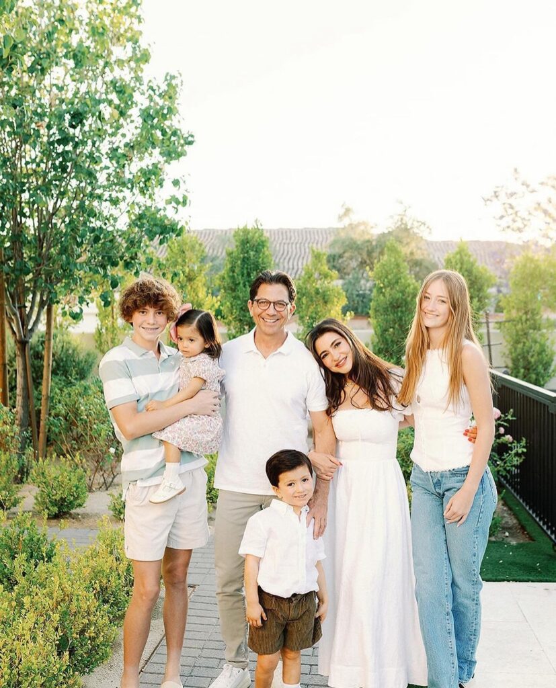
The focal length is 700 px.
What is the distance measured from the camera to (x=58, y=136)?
682 cm

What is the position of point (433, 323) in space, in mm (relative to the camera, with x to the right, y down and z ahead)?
(688, -90, 3068)

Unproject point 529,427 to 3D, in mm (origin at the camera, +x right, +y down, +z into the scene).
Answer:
(2350, 782, 6504)

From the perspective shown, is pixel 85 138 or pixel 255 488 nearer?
pixel 255 488

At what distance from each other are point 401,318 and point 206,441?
26.5ft

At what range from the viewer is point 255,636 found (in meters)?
2.84

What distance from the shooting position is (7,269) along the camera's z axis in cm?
653

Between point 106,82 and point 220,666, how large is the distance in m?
5.54

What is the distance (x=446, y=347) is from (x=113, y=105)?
16.2 feet

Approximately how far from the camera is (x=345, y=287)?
27.0m

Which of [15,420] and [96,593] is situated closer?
[96,593]

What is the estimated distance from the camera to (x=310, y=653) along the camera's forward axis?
3670 mm

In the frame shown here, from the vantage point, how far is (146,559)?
2.93 m

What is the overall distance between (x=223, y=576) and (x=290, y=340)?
1116 mm

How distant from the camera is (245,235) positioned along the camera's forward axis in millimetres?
10742

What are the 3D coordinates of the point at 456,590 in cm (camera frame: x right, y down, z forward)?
(79, 109, 307)

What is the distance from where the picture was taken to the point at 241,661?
322 centimetres

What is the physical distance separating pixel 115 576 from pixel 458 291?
91.2 inches

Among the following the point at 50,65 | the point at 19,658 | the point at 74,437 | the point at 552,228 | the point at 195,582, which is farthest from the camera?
the point at 552,228

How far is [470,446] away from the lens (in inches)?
119

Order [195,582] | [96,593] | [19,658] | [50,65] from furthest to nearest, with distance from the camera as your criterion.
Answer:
[50,65] > [195,582] > [96,593] > [19,658]

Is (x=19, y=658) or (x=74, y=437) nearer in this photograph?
(x=19, y=658)

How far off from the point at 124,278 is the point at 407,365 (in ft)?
20.0
